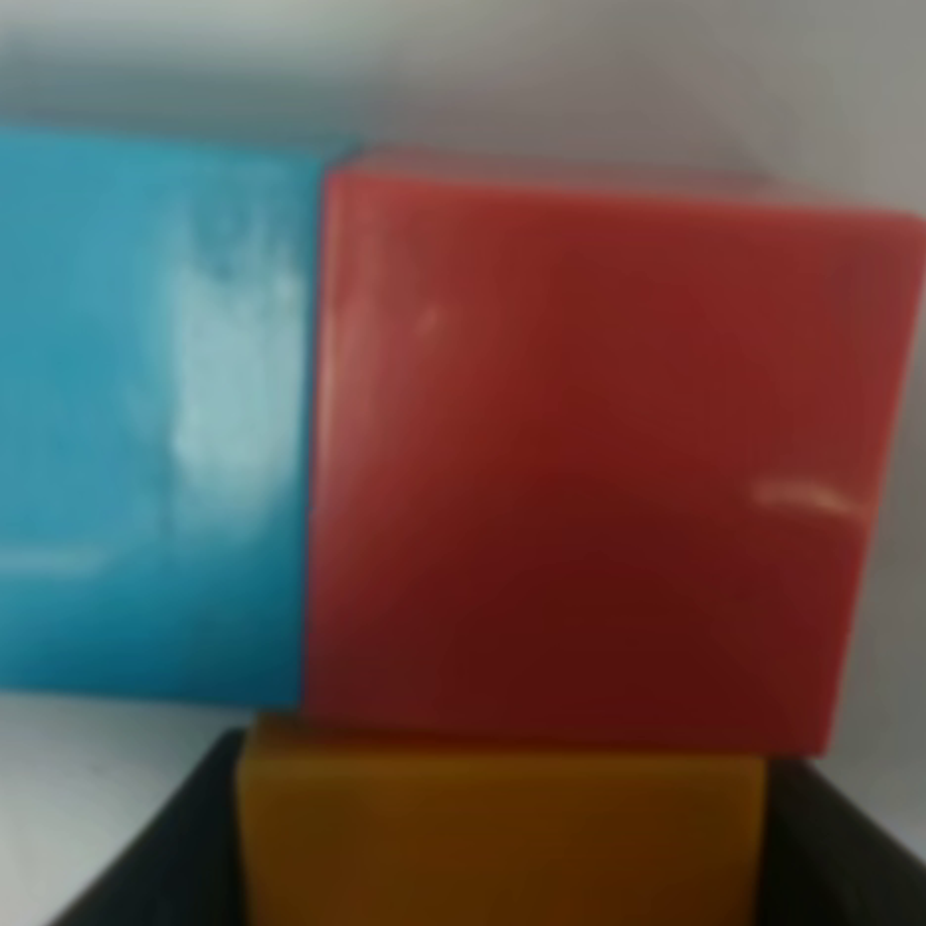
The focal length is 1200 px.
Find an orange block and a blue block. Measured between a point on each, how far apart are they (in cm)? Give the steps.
Orange block: pixel (380, 841), depth ≈ 9.8 cm
Blue block: pixel (60, 325), depth ≈ 8.7 cm
Difference in the image plane ≈ 4.6 cm
Depth difference = 9.8 − 8.7 = 1.1 cm
Distance = √(difference in the image plane² + depth difference²) = √(4.6² + 1.1²) = 4.7 cm
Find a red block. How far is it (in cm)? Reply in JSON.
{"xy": [608, 396], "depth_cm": 8.7}
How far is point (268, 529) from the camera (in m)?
0.091
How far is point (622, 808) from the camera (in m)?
0.097
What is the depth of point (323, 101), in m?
0.117
